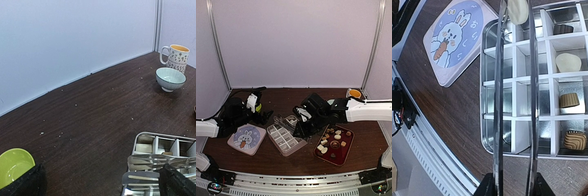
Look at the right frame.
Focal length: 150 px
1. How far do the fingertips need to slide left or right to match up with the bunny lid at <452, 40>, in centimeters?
12.8cm left, approximately.
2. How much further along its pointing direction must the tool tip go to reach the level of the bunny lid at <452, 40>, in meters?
Estimated 0.257m.
